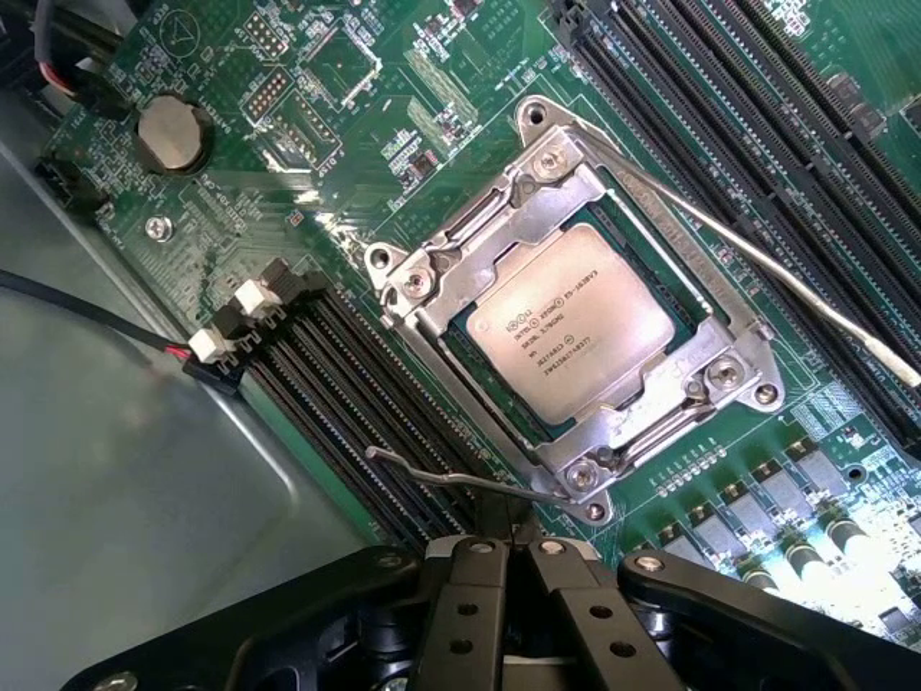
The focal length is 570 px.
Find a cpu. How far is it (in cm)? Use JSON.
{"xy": [572, 321], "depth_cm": 14.5}
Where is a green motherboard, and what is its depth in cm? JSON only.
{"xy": [361, 87], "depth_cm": 15.2}
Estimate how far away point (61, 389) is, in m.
0.131
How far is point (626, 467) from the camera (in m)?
0.152
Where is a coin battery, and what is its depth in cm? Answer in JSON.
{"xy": [174, 133], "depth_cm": 15.8}
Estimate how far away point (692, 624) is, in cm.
9.0
